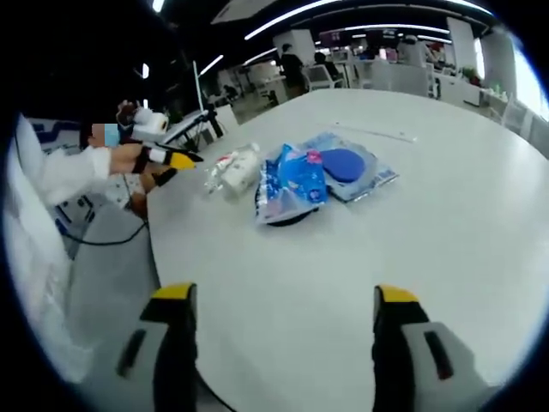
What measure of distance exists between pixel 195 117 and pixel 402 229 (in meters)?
0.778

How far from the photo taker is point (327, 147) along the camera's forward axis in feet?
1.192

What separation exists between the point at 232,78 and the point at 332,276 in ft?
19.217

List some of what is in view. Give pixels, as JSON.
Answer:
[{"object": "blue packet", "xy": [292, 182]}]

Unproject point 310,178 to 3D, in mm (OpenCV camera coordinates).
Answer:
(42, -45, 271)

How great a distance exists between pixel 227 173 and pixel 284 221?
0.489 ft

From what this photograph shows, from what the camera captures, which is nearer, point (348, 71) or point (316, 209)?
point (316, 209)

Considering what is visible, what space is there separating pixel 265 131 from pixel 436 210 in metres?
0.567

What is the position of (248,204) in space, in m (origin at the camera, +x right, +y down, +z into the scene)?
(-0.063, -0.007, 0.328)

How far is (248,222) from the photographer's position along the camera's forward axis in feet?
0.964

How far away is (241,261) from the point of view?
0.242 m

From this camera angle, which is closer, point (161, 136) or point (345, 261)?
point (345, 261)

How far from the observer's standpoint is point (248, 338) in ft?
0.527

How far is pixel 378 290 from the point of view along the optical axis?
0.091 metres

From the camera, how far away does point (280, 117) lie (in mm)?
690

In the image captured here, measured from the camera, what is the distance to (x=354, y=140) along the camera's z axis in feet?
1.267

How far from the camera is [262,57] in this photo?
395.2 centimetres

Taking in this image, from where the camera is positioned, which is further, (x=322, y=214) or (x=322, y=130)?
(x=322, y=130)
